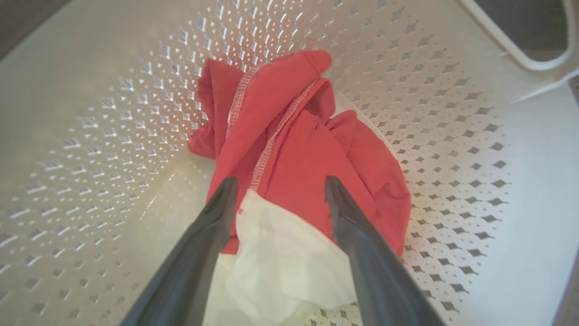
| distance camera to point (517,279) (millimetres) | 116 |
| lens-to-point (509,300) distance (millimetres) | 113 |
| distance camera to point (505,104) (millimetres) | 123 |
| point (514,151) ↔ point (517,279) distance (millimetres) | 73 |
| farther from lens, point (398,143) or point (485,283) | point (398,143) |
